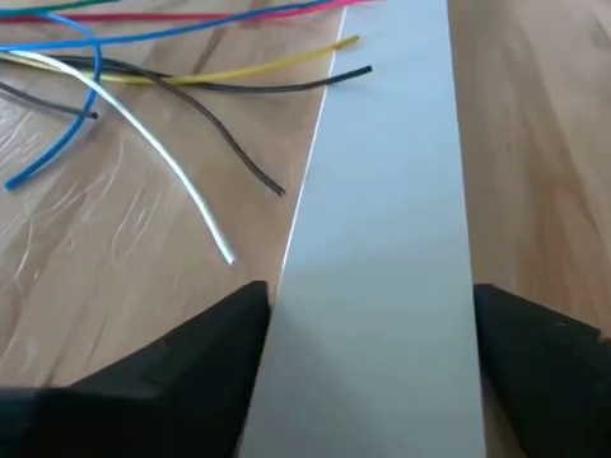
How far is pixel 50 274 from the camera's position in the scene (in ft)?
0.33

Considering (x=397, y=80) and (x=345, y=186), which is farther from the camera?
(x=397, y=80)

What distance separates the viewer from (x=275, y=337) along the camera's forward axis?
93mm

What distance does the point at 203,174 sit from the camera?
0.12 m

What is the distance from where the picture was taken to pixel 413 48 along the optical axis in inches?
6.03

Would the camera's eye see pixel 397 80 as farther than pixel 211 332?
Yes

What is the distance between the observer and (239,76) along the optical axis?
0.471ft

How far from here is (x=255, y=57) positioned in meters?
0.15

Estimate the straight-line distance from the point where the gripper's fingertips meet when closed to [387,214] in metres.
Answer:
0.03

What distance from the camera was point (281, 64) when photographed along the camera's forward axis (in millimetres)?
150

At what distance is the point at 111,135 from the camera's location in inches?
4.97

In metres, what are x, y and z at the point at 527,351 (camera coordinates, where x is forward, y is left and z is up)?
(0.078, -0.043, -0.024)

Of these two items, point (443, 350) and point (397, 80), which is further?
point (397, 80)

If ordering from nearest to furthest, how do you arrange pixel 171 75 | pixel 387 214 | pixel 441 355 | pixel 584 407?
pixel 584 407
pixel 441 355
pixel 387 214
pixel 171 75

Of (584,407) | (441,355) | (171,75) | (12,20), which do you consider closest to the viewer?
(584,407)

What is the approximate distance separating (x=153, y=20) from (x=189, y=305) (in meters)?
0.12

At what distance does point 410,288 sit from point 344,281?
0.052 ft

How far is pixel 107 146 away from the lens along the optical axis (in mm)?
124

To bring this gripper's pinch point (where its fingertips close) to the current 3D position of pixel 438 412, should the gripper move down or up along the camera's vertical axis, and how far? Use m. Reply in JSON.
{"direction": "down", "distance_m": 0.017}

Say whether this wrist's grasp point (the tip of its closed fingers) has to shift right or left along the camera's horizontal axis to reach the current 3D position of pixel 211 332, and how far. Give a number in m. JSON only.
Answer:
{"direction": "left", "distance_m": 0.033}

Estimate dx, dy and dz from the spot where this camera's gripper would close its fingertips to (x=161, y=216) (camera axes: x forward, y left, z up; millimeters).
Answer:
(1, 54, 23)

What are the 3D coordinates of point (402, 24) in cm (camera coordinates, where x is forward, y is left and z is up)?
(16.3, -3.9, 8.2)

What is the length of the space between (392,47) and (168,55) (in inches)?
3.23

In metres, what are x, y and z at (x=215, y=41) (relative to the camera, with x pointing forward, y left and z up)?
(0.153, 0.033, 0.069)

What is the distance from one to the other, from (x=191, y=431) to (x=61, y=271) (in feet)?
0.19

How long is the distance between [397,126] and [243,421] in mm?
95

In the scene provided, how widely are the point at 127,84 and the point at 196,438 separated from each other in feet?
0.38
